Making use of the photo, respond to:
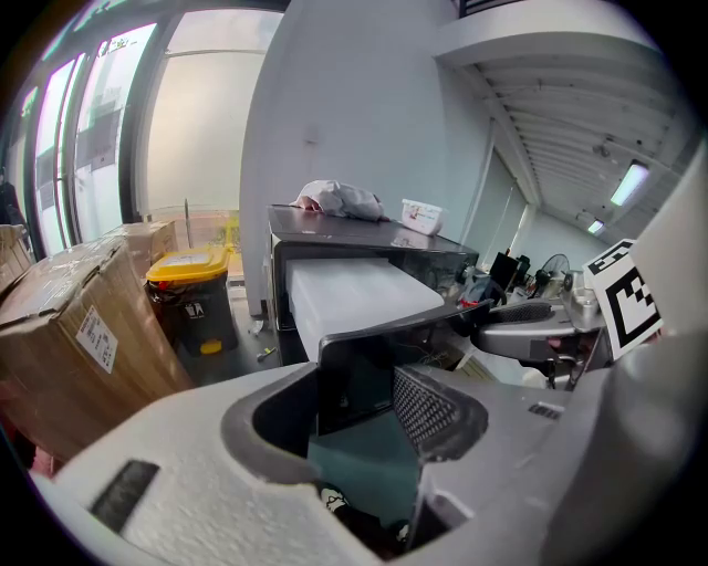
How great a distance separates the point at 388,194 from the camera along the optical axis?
3.859 ft

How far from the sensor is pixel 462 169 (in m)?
1.392

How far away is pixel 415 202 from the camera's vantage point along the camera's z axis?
0.512 metres

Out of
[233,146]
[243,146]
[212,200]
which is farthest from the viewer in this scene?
[212,200]

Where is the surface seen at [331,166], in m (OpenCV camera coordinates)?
(-0.136, -0.708, 0.908)

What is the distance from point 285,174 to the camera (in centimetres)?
81.9

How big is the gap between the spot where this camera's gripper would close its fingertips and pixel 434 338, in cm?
5.7

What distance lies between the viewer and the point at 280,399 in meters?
0.068

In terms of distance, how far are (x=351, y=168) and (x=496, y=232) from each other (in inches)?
127.87

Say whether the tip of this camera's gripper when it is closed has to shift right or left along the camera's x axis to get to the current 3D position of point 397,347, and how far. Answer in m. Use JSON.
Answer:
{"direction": "right", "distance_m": 0.022}

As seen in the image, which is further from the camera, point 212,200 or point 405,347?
point 212,200

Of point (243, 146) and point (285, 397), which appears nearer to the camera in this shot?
point (285, 397)

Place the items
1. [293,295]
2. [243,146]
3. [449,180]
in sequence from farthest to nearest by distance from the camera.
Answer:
1. [449,180]
2. [243,146]
3. [293,295]

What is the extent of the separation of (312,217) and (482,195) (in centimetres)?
262.6

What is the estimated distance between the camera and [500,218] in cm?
246.1

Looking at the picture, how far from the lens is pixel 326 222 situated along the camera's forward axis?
33.7 cm

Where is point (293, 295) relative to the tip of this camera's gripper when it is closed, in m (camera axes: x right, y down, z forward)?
(-0.076, -0.036, 0.073)

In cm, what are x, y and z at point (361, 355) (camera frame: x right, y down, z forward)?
(0.5, 4.8, 10.1)

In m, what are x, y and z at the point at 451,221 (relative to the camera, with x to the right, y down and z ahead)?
(1.118, -0.669, 1.670)

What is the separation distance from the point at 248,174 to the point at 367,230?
2.771ft

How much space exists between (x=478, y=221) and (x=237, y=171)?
2.900m

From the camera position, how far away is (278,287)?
0.673 feet

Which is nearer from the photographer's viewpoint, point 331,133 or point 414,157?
point 331,133

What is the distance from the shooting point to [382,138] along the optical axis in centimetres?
93.7

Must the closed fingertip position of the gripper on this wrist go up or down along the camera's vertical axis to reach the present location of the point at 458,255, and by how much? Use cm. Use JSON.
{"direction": "up", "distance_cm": 11.3}

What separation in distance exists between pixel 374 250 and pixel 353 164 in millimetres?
1016

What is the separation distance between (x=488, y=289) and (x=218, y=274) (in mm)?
2815
